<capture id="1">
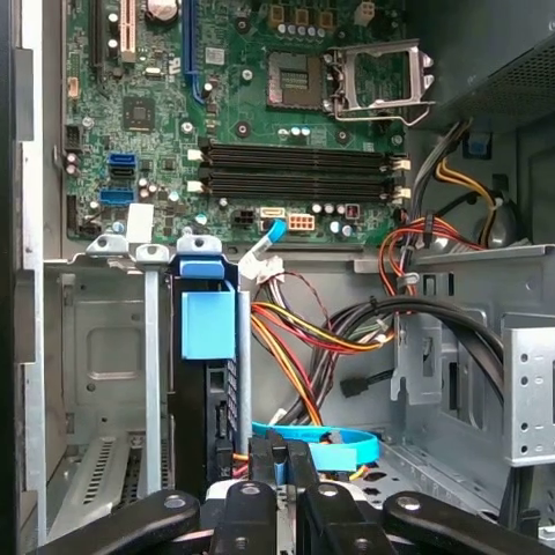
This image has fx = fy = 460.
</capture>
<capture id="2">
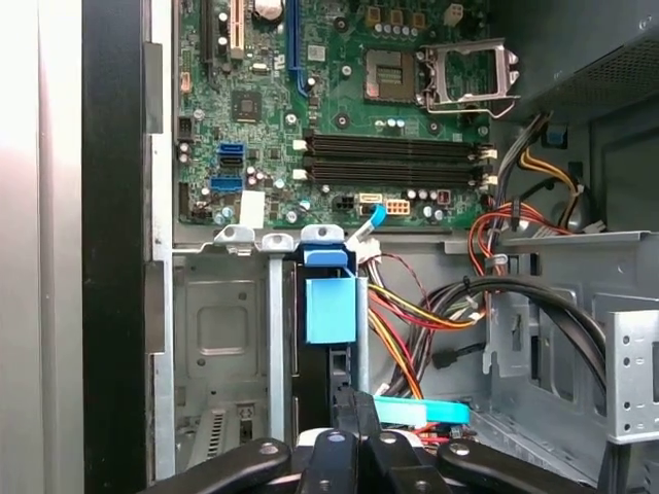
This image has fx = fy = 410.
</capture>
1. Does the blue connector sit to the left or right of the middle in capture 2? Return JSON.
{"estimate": "left"}
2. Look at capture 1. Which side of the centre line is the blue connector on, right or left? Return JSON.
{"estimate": "left"}
